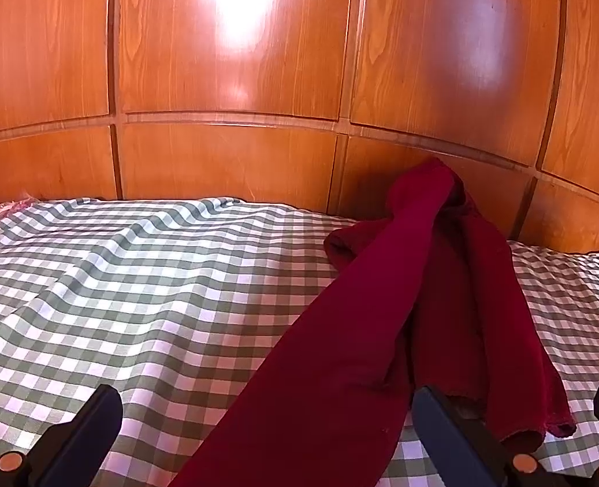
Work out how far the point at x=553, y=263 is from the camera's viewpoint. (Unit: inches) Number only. 21.0
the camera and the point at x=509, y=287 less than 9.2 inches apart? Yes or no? No
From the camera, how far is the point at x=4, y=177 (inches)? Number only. 22.8
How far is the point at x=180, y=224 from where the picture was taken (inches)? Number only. 19.2
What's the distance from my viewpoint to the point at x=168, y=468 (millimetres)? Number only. 186
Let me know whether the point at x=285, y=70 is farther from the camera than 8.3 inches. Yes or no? Yes
